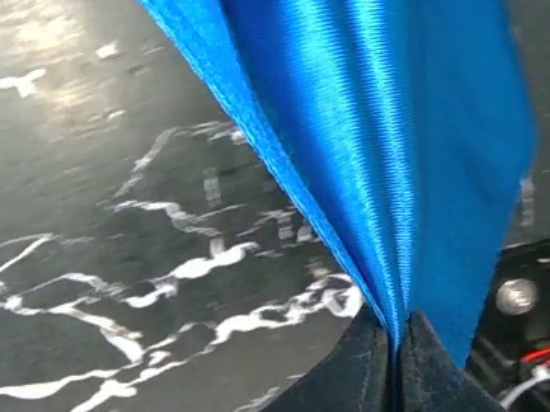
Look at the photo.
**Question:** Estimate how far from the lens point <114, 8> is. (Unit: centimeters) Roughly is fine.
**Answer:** Estimated at 28 cm.

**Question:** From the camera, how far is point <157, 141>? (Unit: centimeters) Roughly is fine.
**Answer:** Roughly 29 cm from the viewpoint.

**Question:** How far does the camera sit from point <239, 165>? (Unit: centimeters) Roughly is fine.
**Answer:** The camera is 30 cm from point <239, 165>.

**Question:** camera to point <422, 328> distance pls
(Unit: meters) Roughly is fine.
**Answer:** 0.12 m.

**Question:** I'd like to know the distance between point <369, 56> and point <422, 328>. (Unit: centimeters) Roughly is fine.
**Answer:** My estimate is 5 cm.

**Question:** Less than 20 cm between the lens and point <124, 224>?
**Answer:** No

